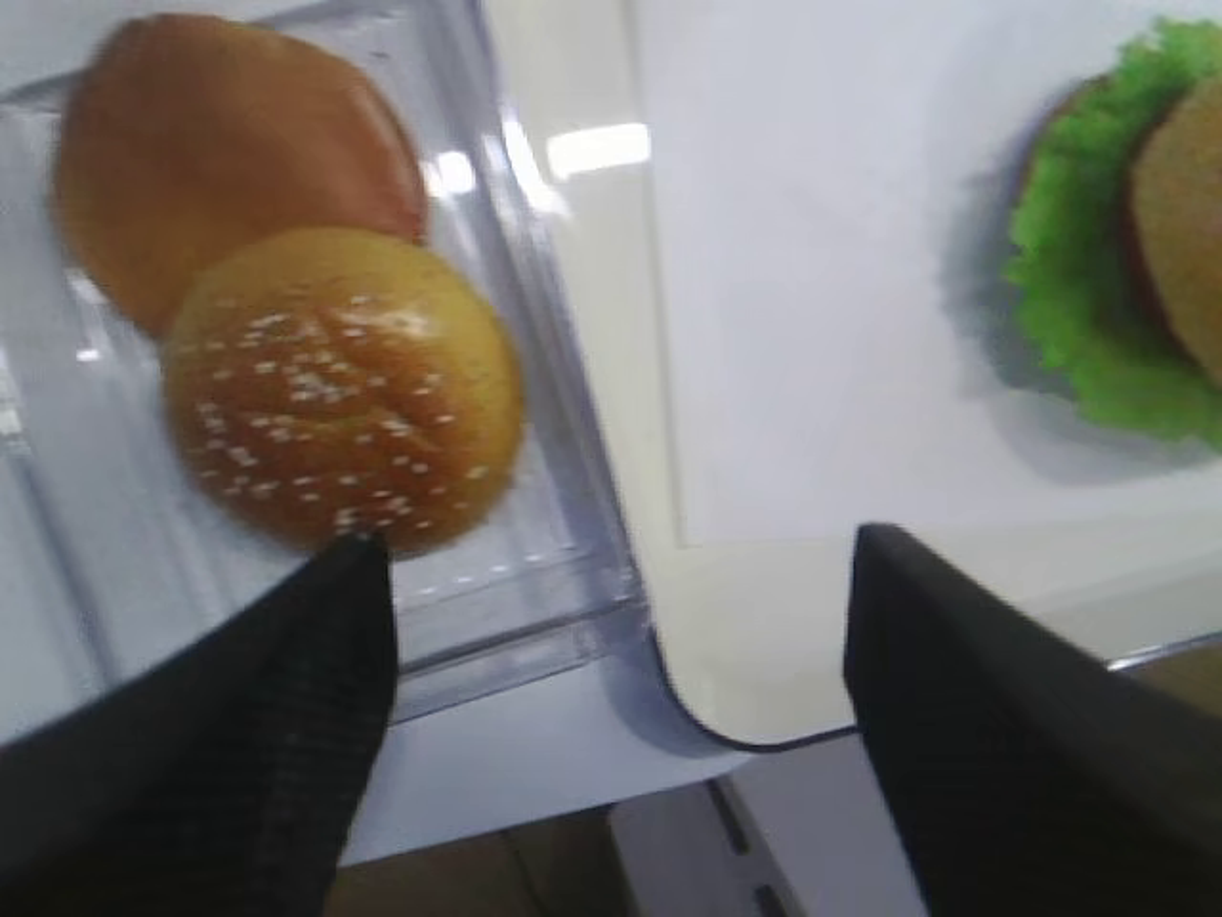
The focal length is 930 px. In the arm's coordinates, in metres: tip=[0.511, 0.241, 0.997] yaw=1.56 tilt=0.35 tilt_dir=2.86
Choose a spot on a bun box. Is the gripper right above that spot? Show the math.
Bun box: pixel (547, 554)
Spot straight below the gripper: (560, 486)
Error right in the picture ≈ -0.004 m
Error up in the picture ≈ -0.020 m
Picture right, in the arm's axes = (cos(yaw), sin(yaw)) = (cos(1.56), sin(1.56)) = (0.011, 1.000)
Picture up, in the arm's axes = (-sin(yaw), cos(yaw)) = (-1.000, 0.011)
Move = error right × picture right + error up × picture up = -0.004 × (0.011, 1.000) + (-0.020) × (-1.000, 0.011) = (0.020, -0.004) m
New position = tip + move = (0.511, 0.241) + (0.020, -0.004) = (0.531, 0.237) m
Distance to move = √(0.020² + (-0.004)²) = 0.02040 m
Lined up (within 0.02 m)? 0.02040 ≥ 0.02, so no
